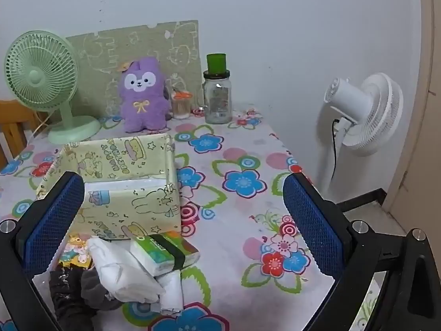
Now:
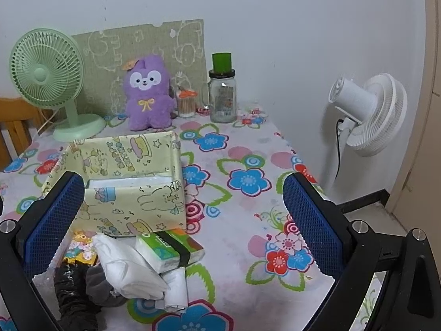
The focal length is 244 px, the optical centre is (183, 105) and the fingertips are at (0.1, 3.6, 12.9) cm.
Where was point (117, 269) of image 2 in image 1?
[111, 272]
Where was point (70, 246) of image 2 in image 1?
[65, 250]
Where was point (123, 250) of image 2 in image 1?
[118, 254]
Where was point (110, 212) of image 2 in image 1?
[105, 215]
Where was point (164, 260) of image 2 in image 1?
[159, 263]
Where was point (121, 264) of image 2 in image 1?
[115, 267]
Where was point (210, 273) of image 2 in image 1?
[205, 275]
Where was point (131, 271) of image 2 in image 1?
[126, 275]
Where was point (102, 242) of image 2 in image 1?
[97, 245]
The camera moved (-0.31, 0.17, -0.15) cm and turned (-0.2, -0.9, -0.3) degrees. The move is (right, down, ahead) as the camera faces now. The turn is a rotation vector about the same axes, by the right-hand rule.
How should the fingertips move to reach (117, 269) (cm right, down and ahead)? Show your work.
Same point in image 1: (111, 272)
Lens distortion: too large to triangulate
Depth by eye ~ 18.3 cm
Right of the camera ~ -6.1 cm
Down from the camera ~ 15.2 cm
From the fingertips = (right, down, depth) - fingertips = (-6.1, 15.2, 18.3) - (0.1, 3.6, 12.9) = (-6.2, 11.6, 5.4) cm
Between the fingers? no
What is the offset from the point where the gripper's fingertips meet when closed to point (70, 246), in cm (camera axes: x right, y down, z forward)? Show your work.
Same point in image 1: (65, 250)
Lens distortion: too large to triangulate
Depth by eye ~ 26.9 cm
Right of the camera ~ -15.6 cm
Down from the camera ~ 19.5 cm
From the fingertips = (right, down, depth) - fingertips = (-15.6, 19.5, 26.9) - (0.1, 3.6, 12.9) = (-15.7, 15.9, 14.0) cm
Between the fingers? no
